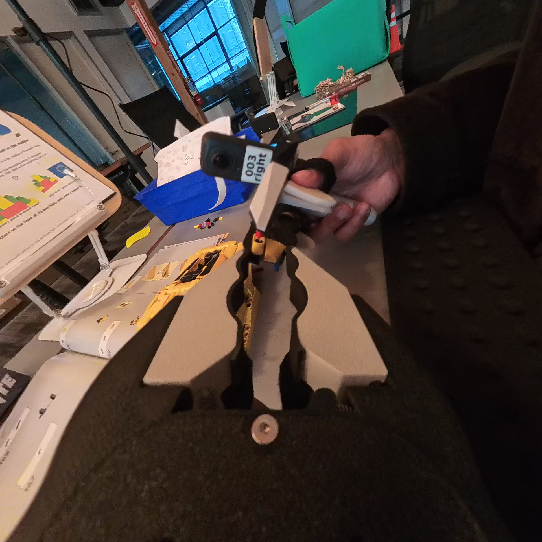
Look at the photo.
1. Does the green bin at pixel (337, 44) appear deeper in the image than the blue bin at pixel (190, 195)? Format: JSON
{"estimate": true}
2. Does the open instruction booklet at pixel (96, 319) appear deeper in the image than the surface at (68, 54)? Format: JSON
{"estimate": false}
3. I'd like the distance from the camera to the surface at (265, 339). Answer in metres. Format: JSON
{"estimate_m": 0.237}
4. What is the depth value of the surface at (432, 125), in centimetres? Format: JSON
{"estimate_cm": 20.1}
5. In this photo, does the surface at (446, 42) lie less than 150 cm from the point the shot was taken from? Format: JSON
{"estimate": true}
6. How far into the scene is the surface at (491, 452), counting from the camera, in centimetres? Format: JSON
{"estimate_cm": 11.1}
